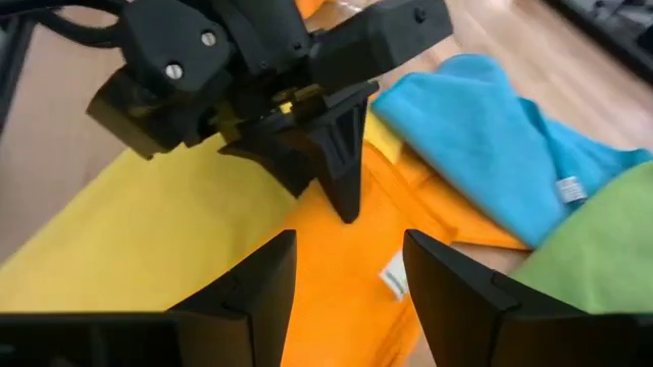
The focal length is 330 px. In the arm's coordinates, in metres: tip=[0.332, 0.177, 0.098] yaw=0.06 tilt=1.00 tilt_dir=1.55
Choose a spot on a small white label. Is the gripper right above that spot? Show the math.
Small white label: at (393, 274)
Where the gripper would land: (321, 324)
Offset right in the picture ≈ 0.046 m
Offset up in the picture ≈ 0.031 m
Picture right, in the arm's axes = (cos(yaw), sin(yaw)) = (cos(0.06), sin(0.06)) = (0.998, 0.060)
Picture up, in the arm's axes = (-sin(yaw), cos(yaw)) = (-0.060, 0.998)
Move = offset right × picture right + offset up × picture up = 0.046 × (0.998, 0.060) + 0.031 × (-0.060, 0.998) = (0.044, 0.034) m
Target = tip + move = (0.332, 0.177) + (0.044, 0.034) = (0.376, 0.211) m
Distance to move = √(0.044² + 0.034²) = 0.056 m
Lined up (within 0.02 m)? 0.056 ≥ 0.02, so no
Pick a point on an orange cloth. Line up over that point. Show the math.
Orange cloth: at (354, 326)
Where the gripper would land: (321, 324)
Offset right in the picture ≈ 0.020 m
Offset up in the picture ≈ 0.000 m
Picture right, in the arm's axes = (cos(yaw), sin(yaw)) = (cos(0.06), sin(0.06)) = (0.998, 0.060)
Picture up, in the arm's axes = (-sin(yaw), cos(yaw)) = (-0.060, 0.998)
Move = offset right × picture right + offset up × picture up = 0.020 × (0.998, 0.060) + 0.000 × (-0.060, 0.998) = (0.020, 0.001) m
Target = tip + move = (0.332, 0.177) + (0.020, 0.001) = (0.352, 0.178) m
Distance to move = √(0.020² + 0.001²) = 0.02002 m
Lined up before moving (within 0.02 m)? 0.02002 ≥ 0.02, so no
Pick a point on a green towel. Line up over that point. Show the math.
Green towel: at (590, 266)
Where the gripper would land: (321, 324)
Offset right in the picture ≈ 0.200 m
Offset up in the picture ≈ 0.047 m
Picture right, in the arm's axes = (cos(yaw), sin(yaw)) = (cos(0.06), sin(0.06)) = (0.998, 0.060)
Picture up, in the arm's axes = (-sin(yaw), cos(yaw)) = (-0.060, 0.998)
Move = offset right × picture right + offset up × picture up = 0.200 × (0.998, 0.060) + 0.047 × (-0.060, 0.998) = (0.197, 0.059) m
Target = tip + move = (0.332, 0.177) + (0.197, 0.059) = (0.529, 0.236) m
Distance to move = √(0.197² + 0.059²) = 0.206 m
Lined up before moving (within 0.02 m)? 0.206 ≥ 0.02, so no
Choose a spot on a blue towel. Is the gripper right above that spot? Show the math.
Blue towel: at (520, 163)
Where the gripper would land: (321, 324)
Offset right in the picture ≈ 0.170 m
Offset up in the picture ≈ 0.135 m
Picture right, in the arm's axes = (cos(yaw), sin(yaw)) = (cos(0.06), sin(0.06)) = (0.998, 0.060)
Picture up, in the arm's axes = (-sin(yaw), cos(yaw)) = (-0.060, 0.998)
Move = offset right × picture right + offset up × picture up = 0.170 × (0.998, 0.060) + 0.135 × (-0.060, 0.998) = (0.162, 0.145) m
Target = tip + move = (0.332, 0.177) + (0.162, 0.145) = (0.494, 0.322) m
Distance to move = √(0.162² + 0.145²) = 0.217 m
Lined up (within 0.02 m)? 0.217 ≥ 0.02, so no
